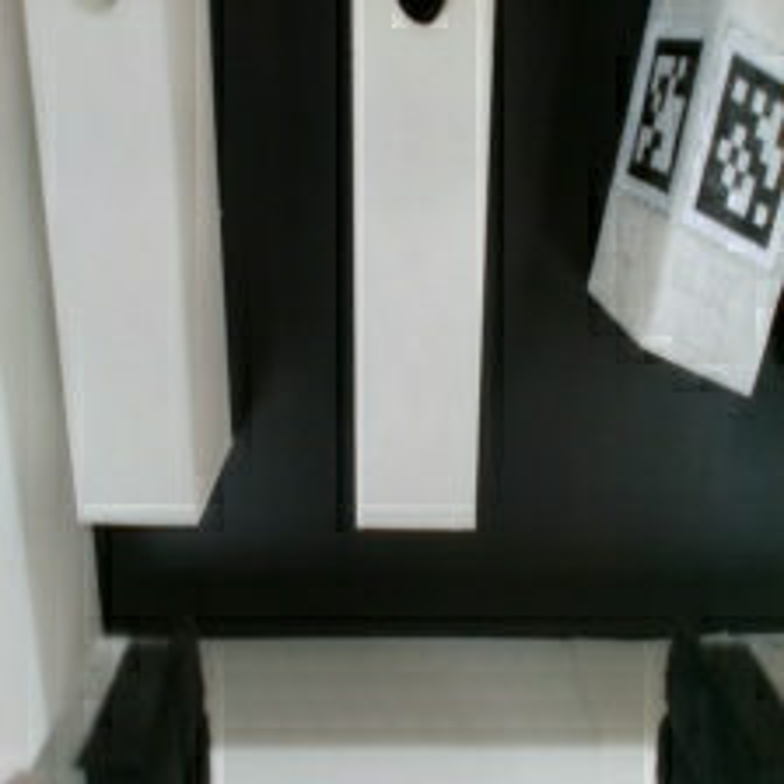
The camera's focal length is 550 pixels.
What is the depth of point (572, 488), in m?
0.170
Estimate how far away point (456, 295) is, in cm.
13.2
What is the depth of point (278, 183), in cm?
15.4
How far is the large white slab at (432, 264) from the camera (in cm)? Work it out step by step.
Physical span ≈ 3.1 cm
Opposite edges: (355, 264), (484, 264)
Apparent span = 484 − 355 = 129 px
Depth = focal length × physical span / apparent span = 550 × 3.1 / 129 = 13.2 cm
